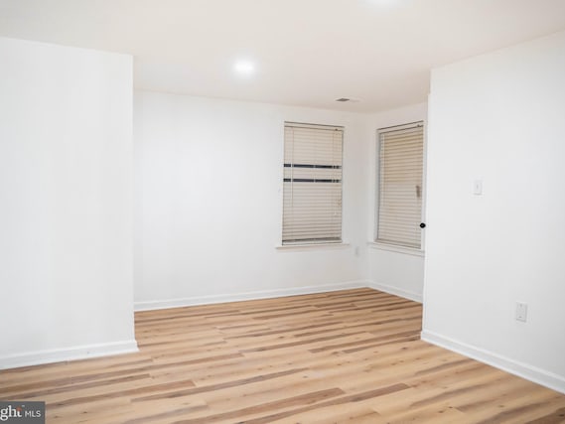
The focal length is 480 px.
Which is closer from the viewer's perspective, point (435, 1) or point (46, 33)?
point (435, 1)

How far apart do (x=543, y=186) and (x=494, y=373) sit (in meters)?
1.37

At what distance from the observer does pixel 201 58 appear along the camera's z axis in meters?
3.85

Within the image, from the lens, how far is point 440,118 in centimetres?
400

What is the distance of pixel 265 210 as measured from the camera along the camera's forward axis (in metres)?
5.83

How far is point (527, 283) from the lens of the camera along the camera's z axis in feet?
10.9

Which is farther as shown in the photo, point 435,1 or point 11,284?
point 11,284

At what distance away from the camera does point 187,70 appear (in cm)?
422

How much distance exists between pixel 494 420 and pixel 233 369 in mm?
1741

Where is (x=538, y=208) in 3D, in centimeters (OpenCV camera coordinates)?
(175, -3, 326)

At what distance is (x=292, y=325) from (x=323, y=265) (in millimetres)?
1629

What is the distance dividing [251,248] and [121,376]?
262 cm

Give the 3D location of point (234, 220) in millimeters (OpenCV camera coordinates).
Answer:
(-557, 104, 5652)

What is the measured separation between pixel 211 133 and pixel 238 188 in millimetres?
702

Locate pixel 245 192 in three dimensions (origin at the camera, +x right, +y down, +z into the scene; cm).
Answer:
(-43, -23, 570)

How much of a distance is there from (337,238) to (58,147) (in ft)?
12.3

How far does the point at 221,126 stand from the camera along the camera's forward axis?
5.52 m

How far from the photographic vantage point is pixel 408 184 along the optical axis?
231 inches

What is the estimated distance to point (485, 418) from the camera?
2752 millimetres

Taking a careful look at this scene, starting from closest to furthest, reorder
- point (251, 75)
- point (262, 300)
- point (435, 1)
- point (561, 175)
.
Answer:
1. point (435, 1)
2. point (561, 175)
3. point (251, 75)
4. point (262, 300)

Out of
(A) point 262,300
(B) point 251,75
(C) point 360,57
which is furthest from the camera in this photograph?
(A) point 262,300

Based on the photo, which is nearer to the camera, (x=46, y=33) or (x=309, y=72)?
(x=46, y=33)

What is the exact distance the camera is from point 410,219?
230 inches
